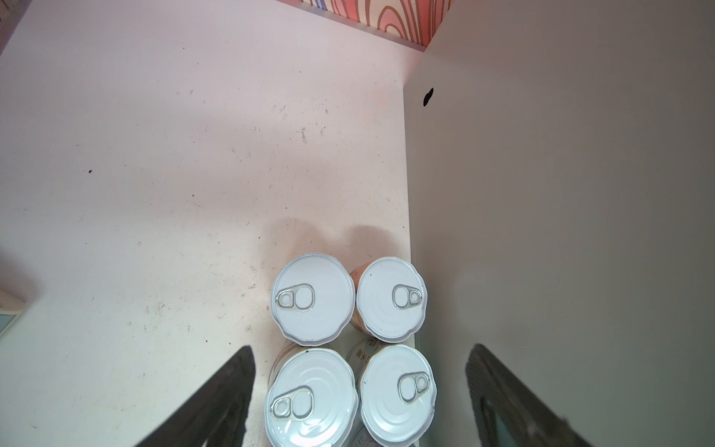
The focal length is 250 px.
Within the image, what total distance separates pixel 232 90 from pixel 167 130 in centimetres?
8.9

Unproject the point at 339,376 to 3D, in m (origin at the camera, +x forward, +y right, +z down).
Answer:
(0.211, -0.017, 0.124)

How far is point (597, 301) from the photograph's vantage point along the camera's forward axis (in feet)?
0.43

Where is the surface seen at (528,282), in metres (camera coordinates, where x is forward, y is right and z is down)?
(0.168, 0.113, 0.039)

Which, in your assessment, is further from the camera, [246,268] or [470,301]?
[246,268]

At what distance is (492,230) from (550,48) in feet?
0.41

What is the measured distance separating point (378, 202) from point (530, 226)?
0.625 feet

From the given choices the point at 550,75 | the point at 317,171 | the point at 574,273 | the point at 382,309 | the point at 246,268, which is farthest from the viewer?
the point at 317,171

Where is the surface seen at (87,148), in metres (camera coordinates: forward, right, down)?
(0.255, -0.279, -0.068)

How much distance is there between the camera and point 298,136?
1.074ft

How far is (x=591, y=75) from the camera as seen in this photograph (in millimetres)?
145

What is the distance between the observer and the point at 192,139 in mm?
288

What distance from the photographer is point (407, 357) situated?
232 millimetres

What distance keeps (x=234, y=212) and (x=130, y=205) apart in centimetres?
9.7

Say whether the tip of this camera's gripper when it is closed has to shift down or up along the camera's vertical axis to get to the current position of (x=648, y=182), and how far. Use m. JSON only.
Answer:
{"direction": "up", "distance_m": 0.067}

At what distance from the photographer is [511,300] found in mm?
178

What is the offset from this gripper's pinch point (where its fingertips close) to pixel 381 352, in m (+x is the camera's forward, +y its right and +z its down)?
(0.133, 0.021, 0.062)

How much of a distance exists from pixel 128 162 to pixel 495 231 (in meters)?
0.36

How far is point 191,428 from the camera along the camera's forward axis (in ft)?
0.20

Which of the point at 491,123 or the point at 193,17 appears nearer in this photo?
the point at 491,123

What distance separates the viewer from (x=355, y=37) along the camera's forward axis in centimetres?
40.4

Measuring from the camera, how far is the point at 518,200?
0.596 feet

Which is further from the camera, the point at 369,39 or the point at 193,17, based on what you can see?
the point at 369,39

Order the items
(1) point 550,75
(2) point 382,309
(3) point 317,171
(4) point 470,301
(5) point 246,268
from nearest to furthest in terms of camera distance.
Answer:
1. (1) point 550,75
2. (4) point 470,301
3. (2) point 382,309
4. (5) point 246,268
5. (3) point 317,171

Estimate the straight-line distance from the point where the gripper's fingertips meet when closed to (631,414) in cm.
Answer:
13.1

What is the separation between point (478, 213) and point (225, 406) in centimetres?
21.1

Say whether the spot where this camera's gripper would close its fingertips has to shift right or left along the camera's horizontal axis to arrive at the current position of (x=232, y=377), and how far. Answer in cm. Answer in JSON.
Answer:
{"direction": "left", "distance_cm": 3.9}
